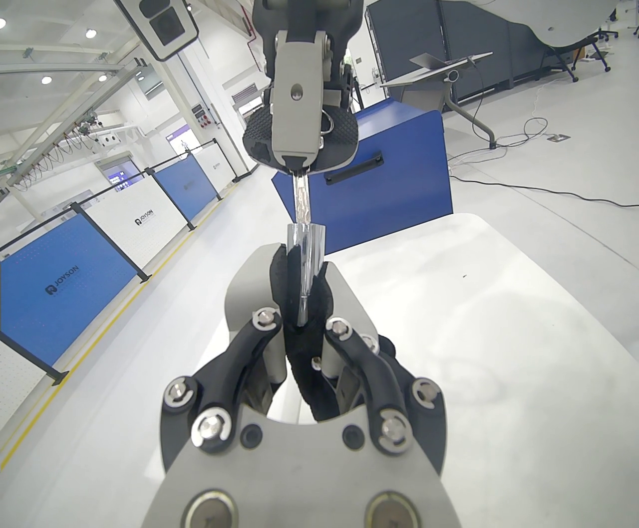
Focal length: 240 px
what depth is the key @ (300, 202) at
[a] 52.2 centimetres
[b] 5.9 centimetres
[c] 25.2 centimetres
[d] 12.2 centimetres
d
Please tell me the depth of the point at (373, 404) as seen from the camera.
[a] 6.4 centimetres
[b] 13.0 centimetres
a
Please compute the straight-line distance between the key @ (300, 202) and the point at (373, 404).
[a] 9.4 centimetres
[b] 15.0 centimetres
a
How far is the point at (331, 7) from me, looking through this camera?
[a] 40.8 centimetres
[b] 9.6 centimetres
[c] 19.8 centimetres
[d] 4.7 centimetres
b
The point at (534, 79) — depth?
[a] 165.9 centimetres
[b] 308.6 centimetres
b
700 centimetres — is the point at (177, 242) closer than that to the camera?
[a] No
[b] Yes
b
